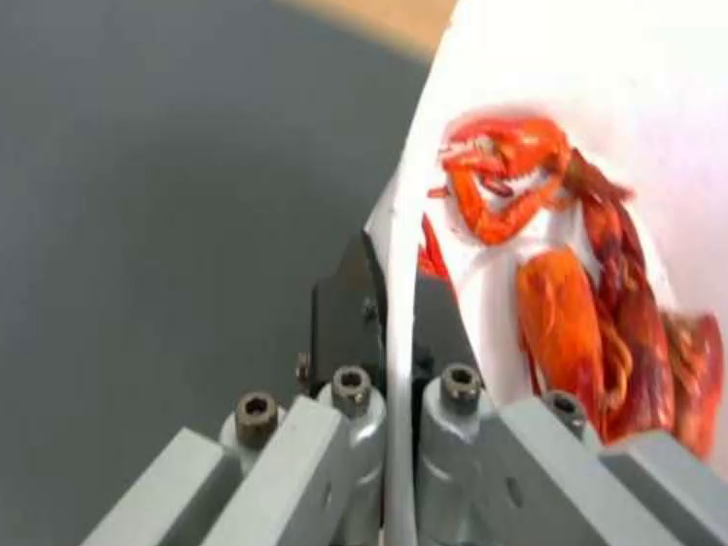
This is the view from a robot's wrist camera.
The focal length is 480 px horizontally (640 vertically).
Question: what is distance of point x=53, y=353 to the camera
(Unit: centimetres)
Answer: 23.1 cm

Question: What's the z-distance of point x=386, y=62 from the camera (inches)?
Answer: 15.1 in

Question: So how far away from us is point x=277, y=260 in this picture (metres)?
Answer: 0.294 m

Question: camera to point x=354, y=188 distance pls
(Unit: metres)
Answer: 0.332 m

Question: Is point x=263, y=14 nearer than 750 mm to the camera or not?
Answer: yes

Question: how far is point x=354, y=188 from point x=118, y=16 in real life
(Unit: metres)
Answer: 0.181 m

